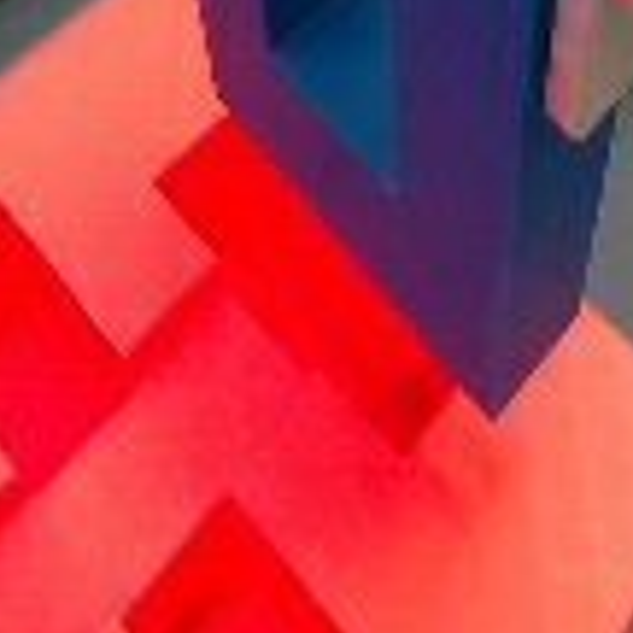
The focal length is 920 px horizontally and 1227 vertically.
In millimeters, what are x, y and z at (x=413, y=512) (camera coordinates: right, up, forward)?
(25, -37, 238)

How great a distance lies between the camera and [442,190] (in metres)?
0.176

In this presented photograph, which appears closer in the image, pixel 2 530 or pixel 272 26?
pixel 272 26

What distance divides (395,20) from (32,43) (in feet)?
0.897

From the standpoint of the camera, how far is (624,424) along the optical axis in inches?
9.54

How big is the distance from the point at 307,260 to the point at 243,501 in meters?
0.093

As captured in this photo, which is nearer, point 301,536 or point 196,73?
point 301,536

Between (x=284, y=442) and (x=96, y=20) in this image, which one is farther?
(x=96, y=20)

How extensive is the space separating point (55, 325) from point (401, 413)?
0.118 m

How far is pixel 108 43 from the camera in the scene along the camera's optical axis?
1.032ft

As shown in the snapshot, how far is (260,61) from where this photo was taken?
21.9cm

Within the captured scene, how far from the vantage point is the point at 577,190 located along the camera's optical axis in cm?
17.5

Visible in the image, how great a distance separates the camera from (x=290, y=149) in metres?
0.231

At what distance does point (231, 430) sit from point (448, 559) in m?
0.067

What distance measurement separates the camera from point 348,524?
0.238 meters

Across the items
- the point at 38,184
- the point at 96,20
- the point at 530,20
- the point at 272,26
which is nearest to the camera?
the point at 530,20

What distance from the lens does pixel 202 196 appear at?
1.018ft

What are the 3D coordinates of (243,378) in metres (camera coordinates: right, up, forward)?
(-0.020, -0.013, 0.269)

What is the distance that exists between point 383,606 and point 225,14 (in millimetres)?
114

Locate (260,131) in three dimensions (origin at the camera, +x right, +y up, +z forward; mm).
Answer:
(-14, 36, 240)

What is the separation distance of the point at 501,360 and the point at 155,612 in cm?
11.3

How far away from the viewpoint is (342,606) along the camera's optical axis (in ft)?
0.754

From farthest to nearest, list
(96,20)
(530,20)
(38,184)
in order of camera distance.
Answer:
(96,20)
(38,184)
(530,20)
